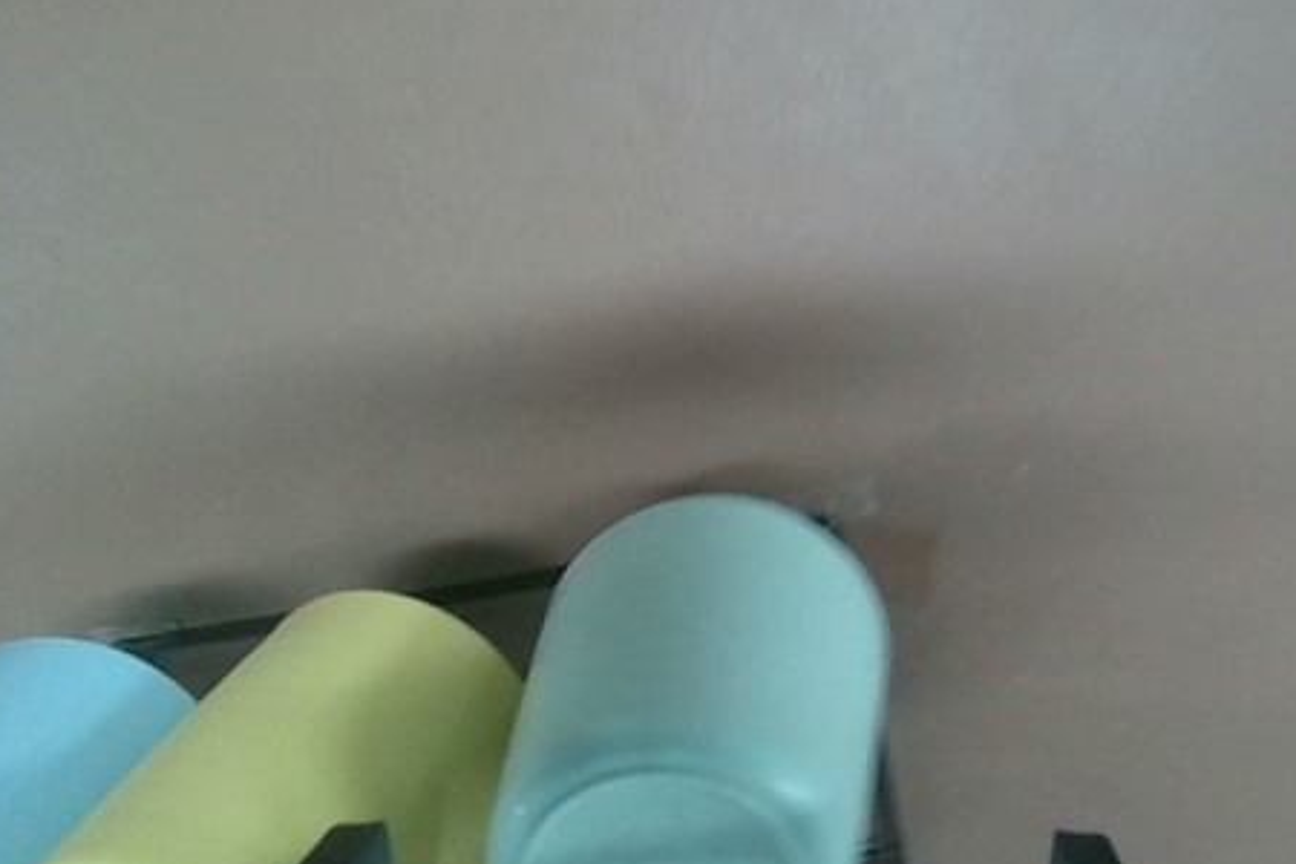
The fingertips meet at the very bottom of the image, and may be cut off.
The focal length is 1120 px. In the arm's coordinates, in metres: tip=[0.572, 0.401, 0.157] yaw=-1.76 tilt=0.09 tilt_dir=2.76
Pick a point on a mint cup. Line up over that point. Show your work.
Mint cup: at (701, 761)
Where the gripper would land: (733, 845)
Gap right in the image ≈ -0.005 m
Gap up in the image ≈ 0.013 m
Image right, in the arm's axes = (cos(yaw), sin(yaw)) = (cos(-1.76), sin(-1.76)) = (-0.188, -0.982)
Image up, in the arm's axes = (-sin(yaw), cos(yaw)) = (0.982, -0.188)
Move = gap right × image right + gap up × image up = -0.005 × (-0.188, -0.982) + 0.013 × (0.982, -0.188) = (0.014, 0.002) m
Target = tip + move = (0.572, 0.401) + (0.014, 0.002) = (0.586, 0.403) m
Length of the move = √(0.014² + 0.002²) = 0.014 m
Lined up to begin with (within 0.02 m)? 0.014 < 0.02, so yes
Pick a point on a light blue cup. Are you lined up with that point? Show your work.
Light blue cup: at (7, 761)
Where the gripper would land: (733, 845)
Gap right in the image ≈ -0.148 m
Gap up in the image ≈ -0.012 m, ignoring height (the point only appears above the landing spot because of the viewpoint)
Image right, in the arm's axes = (cos(yaw), sin(yaw)) = (cos(-1.76), sin(-1.76)) = (-0.188, -0.982)
Image up, in the arm's axes = (-sin(yaw), cos(yaw)) = (0.982, -0.188)
Move = gap right × image right + gap up × image up = -0.148 × (-0.188, -0.982) + (-0.012) × (0.982, -0.188) = (0.016, 0.148) m
Target = tip + move = (0.572, 0.401) + (0.016, 0.148) = (0.588, 0.549) m
Length of the move = √(0.016² + 0.148²) = 0.149 m
Lined up (within 0.02 m)? 0.149 ≥ 0.02, so no
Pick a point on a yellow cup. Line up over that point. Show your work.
Yellow cup: at (280, 781)
Where the gripper would land: (733, 845)
Gap right in the image ≈ -0.083 m
Gap up in the image ≈ -0.006 m, ignoring height (the point only appears above the landing spot because of the viewpoint)
Image right, in the arm's axes = (cos(yaw), sin(yaw)) = (cos(-1.76), sin(-1.76)) = (-0.188, -0.982)
Image up, in the arm's axes = (-sin(yaw), cos(yaw)) = (0.982, -0.188)
Move = gap right × image right + gap up × image up = -0.083 × (-0.188, -0.982) + (-0.006) × (0.982, -0.188) = (0.010, 0.083) m
Target = tip + move = (0.572, 0.401) + (0.010, 0.083) = (0.582, 0.484) m
Length of the move = √(0.010² + 0.083²) = 0.084 m
Lined up to begin with (within 0.02 m)? 0.084 ≥ 0.02, so no
